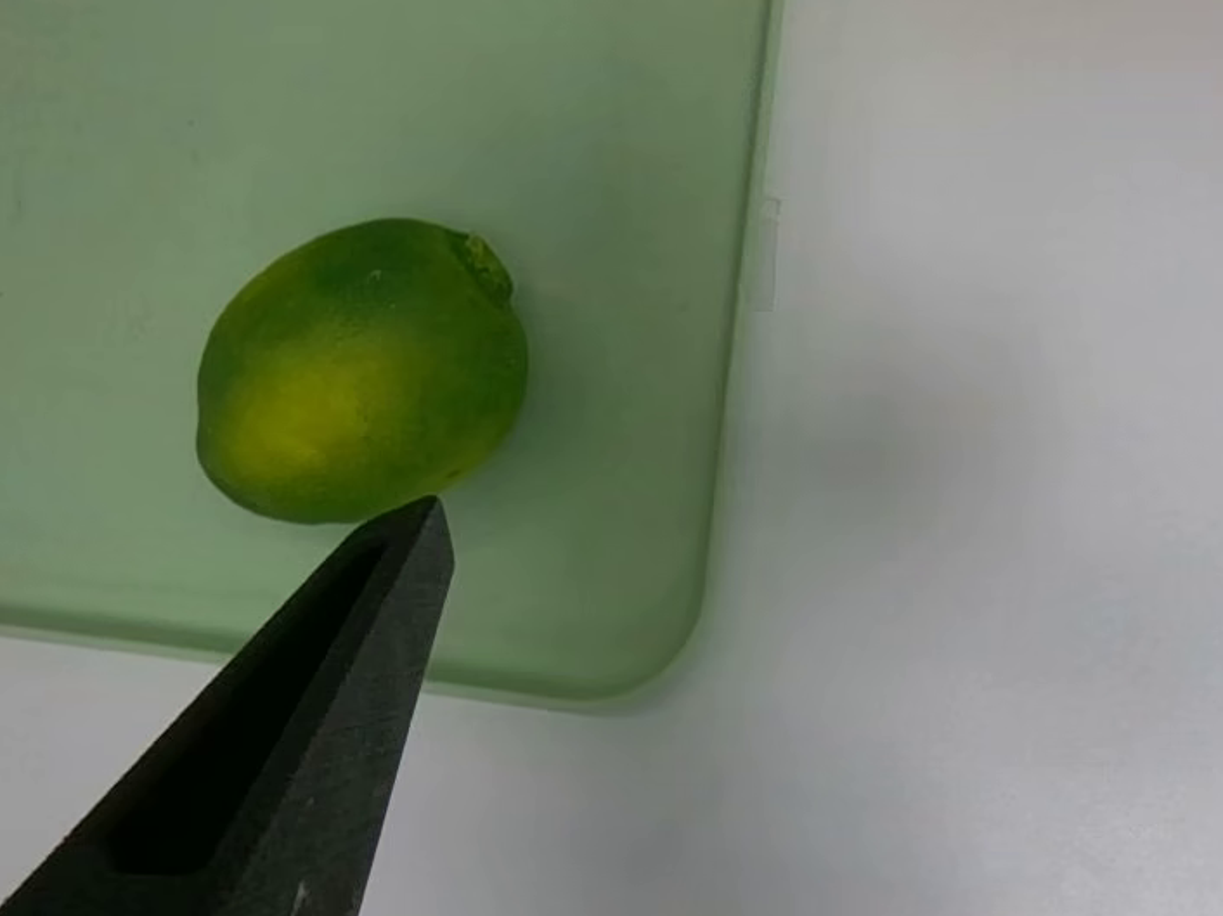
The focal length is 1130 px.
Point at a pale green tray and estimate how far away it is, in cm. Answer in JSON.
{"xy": [598, 522], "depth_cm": 30.5}
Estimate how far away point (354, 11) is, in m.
0.317
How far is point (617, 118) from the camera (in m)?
0.307
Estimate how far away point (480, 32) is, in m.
0.312
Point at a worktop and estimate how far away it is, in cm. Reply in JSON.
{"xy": [1048, 785], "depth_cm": 29.0}
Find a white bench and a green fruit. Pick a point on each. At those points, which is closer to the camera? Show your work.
White bench: at (977, 854), depth ≈ 29.1 cm
Green fruit: at (364, 373), depth ≈ 25.1 cm
Compare the depths: 25.1 < 29.1
Answer: green fruit
